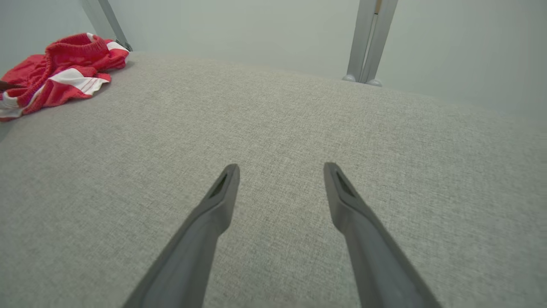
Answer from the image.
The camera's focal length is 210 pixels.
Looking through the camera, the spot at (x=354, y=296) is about 11.3 centimetres away.
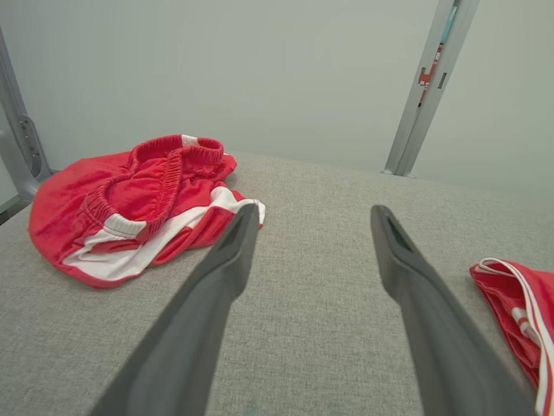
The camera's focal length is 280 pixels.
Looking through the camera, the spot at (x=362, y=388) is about 17.7 centimetres away.
